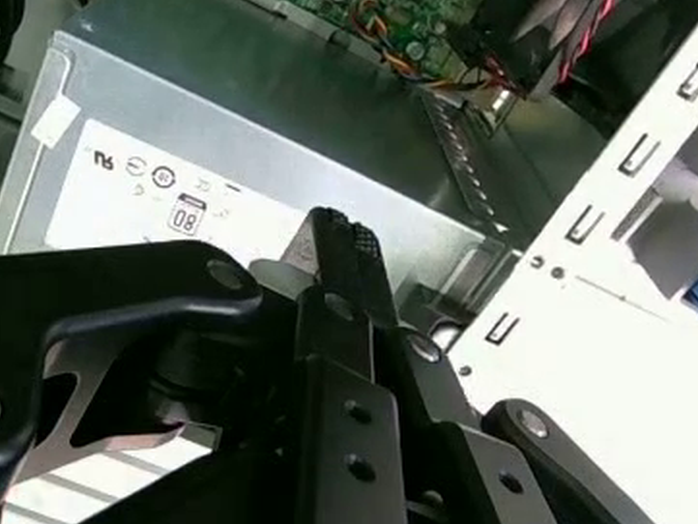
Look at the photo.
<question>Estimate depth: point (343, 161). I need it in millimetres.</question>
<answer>218 millimetres</answer>
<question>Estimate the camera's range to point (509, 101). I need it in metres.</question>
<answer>0.312 metres</answer>
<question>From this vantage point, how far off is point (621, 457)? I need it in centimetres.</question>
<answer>48.7 centimetres</answer>
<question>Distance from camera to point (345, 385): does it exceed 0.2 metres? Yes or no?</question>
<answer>no</answer>
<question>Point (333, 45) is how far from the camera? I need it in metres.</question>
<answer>0.350 metres</answer>
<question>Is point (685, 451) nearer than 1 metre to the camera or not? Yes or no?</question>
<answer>yes</answer>
